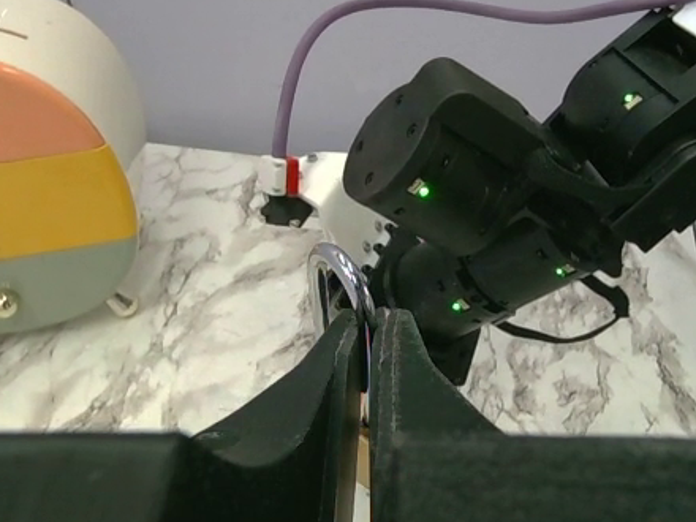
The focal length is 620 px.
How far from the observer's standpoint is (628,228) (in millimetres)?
249

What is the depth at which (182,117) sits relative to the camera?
83.3 centimetres

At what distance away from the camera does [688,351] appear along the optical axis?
0.498m

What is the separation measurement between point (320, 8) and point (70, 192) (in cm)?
35.4

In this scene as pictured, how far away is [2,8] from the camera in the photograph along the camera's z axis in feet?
1.593

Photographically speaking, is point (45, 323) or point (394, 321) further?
point (45, 323)

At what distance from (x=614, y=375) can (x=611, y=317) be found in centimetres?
6.8

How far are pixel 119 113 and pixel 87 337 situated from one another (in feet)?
0.640

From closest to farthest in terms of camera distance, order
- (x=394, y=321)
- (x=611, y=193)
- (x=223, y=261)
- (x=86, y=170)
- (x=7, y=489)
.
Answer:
(x=7, y=489) < (x=394, y=321) < (x=611, y=193) < (x=86, y=170) < (x=223, y=261)

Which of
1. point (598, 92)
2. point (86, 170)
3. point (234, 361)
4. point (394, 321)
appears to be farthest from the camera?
point (234, 361)

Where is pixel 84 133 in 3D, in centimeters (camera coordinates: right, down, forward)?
(-18.4, -9.0, 44.9)

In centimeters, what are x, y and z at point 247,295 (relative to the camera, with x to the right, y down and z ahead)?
(-9.2, 3.1, 58.5)

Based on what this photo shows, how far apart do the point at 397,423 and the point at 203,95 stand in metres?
0.780

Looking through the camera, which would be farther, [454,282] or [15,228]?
[15,228]

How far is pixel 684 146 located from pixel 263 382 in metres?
0.367

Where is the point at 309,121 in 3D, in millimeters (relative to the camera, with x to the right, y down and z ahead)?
(-47, -174, 774)

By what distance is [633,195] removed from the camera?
241 millimetres

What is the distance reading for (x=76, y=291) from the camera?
527 millimetres

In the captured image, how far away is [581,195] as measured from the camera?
248mm

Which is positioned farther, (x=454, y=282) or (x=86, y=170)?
(x=86, y=170)

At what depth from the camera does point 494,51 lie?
2.127ft

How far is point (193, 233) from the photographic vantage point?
2.171ft

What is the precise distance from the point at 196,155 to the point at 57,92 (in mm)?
352
